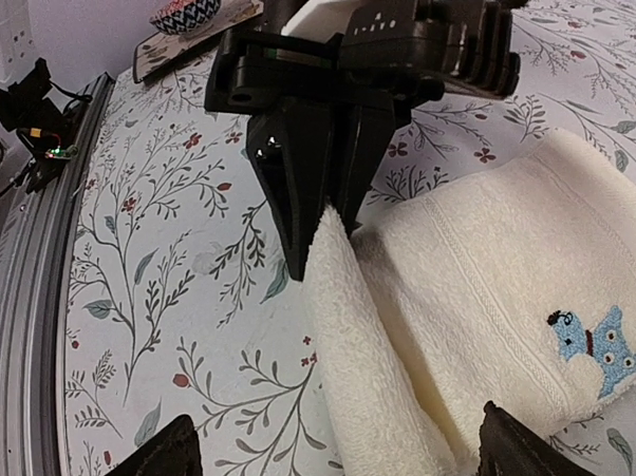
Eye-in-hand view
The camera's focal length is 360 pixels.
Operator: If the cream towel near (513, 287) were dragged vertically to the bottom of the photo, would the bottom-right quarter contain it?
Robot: yes
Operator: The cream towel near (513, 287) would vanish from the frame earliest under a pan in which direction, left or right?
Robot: left
